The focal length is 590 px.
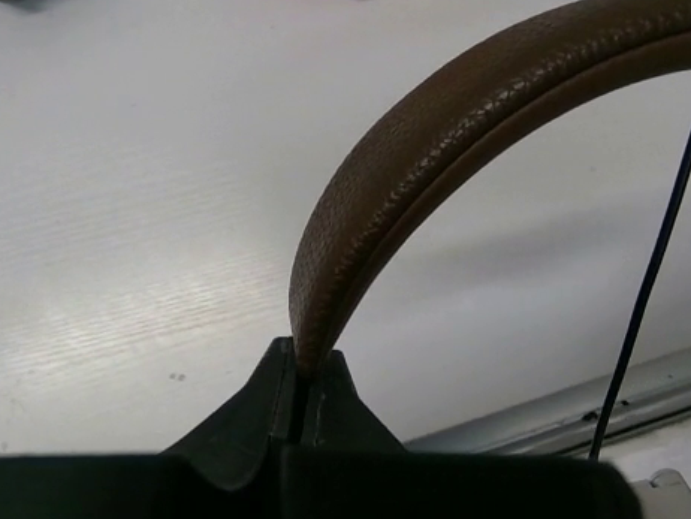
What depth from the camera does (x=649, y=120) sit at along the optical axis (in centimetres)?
41.3

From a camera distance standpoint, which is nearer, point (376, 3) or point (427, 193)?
point (427, 193)

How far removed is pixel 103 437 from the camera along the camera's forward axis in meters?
0.36

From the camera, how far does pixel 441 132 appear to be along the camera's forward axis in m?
0.10

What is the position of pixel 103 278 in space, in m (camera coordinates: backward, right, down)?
(-0.370, -0.154, 0.013)

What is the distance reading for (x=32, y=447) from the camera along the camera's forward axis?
1.163 ft

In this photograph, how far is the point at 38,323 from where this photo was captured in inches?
14.28

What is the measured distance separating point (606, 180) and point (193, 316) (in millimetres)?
291

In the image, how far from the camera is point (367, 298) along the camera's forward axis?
1.257 ft

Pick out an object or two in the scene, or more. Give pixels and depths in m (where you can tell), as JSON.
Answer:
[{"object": "thin dark cable", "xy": [655, 269]}, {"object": "brown headband", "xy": [485, 93], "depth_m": 0.099}]

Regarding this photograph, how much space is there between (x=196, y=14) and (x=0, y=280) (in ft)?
0.70

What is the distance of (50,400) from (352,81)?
0.28 meters

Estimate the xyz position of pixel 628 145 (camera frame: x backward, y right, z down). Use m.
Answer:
(-0.409, 0.194, -0.078)

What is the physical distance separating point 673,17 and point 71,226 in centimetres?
35.8

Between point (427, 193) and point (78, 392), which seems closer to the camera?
point (427, 193)

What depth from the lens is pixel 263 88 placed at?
0.39 metres

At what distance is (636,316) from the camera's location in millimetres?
395

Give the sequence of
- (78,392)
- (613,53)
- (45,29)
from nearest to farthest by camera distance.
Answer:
1. (613,53)
2. (78,392)
3. (45,29)
